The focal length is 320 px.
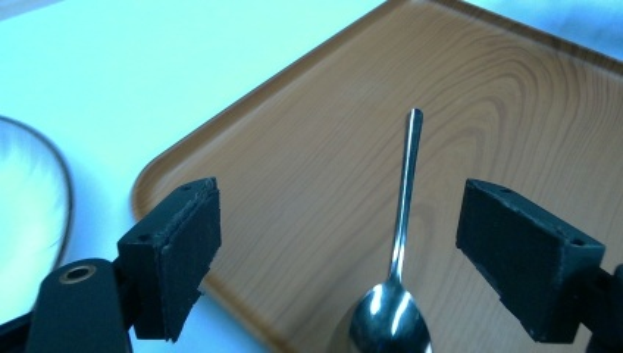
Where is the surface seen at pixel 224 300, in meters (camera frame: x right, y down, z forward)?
(-0.041, 0.058, 0.149)

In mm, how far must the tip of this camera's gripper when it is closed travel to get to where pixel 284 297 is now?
73

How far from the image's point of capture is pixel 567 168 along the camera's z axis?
22.4 centimetres

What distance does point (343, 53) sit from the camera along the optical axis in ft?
0.945

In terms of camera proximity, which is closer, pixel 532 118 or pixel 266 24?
pixel 532 118

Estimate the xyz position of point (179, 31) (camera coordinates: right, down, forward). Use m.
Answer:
(-0.124, -0.136, 0.298)

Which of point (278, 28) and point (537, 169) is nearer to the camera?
point (537, 169)

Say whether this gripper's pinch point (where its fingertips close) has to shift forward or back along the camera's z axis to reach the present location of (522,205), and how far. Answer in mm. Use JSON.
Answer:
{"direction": "back", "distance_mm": 36}

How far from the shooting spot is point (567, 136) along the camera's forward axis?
0.801 feet

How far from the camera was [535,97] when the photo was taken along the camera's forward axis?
270mm

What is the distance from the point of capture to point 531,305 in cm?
7.0

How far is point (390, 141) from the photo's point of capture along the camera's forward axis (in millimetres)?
228

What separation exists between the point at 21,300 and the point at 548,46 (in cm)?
45.0

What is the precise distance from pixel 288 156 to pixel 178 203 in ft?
0.451

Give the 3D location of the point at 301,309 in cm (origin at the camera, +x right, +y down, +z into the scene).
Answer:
(-0.5, 6.5, 15.6)

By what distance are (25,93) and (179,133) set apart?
4.93 inches

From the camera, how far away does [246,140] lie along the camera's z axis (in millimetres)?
219

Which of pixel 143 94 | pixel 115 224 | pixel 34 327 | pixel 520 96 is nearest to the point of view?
pixel 34 327

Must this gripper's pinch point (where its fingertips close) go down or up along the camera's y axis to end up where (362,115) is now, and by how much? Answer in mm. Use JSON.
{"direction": "up", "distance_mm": 54}

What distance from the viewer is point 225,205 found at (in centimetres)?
18.8

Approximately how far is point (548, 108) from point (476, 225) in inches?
9.47

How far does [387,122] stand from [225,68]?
0.472 feet

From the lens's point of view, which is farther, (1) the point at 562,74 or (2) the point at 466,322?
(1) the point at 562,74

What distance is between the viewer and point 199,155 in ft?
0.683

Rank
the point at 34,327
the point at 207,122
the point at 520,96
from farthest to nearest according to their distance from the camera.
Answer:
1. the point at 520,96
2. the point at 207,122
3. the point at 34,327

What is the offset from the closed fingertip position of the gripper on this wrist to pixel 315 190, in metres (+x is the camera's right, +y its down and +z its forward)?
(-0.007, 0.001, 0.085)

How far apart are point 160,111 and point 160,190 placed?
0.253 feet
